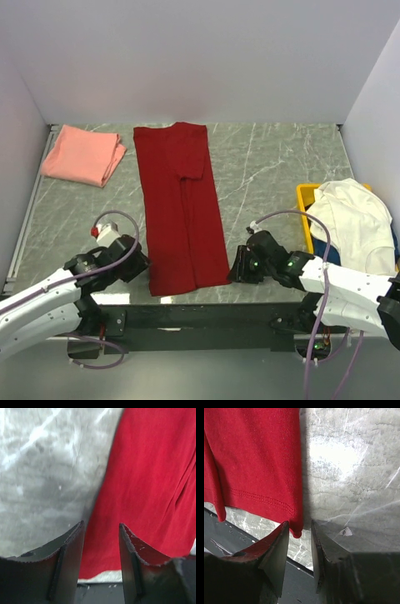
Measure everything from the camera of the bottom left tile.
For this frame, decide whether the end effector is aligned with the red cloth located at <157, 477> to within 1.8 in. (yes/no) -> No
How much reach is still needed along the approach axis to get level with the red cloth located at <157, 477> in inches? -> 3.1 in
